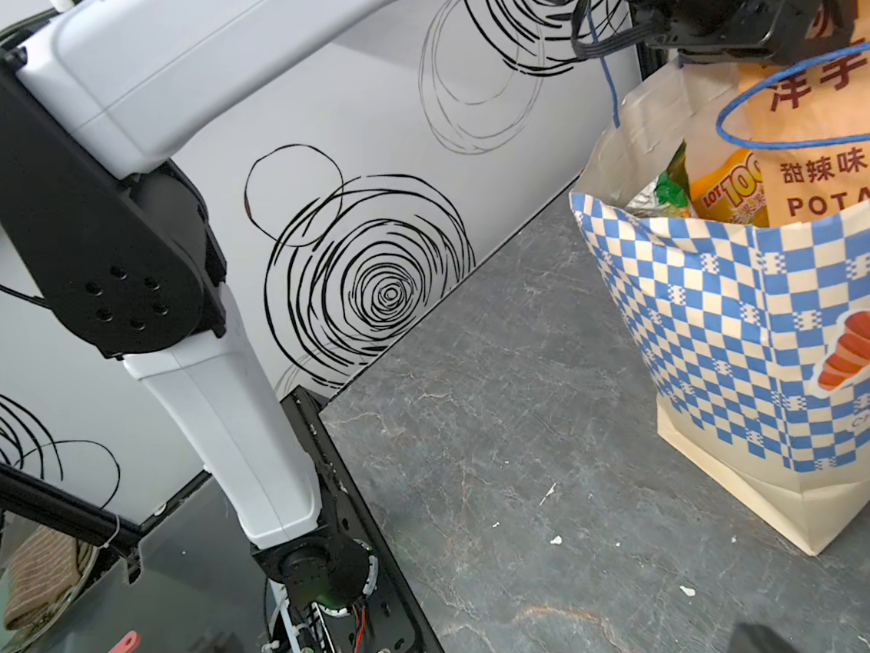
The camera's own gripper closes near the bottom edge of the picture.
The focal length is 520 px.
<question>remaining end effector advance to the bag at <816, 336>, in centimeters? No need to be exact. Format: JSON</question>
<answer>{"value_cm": 17}</answer>
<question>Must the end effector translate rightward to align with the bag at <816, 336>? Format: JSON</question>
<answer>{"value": true}</answer>
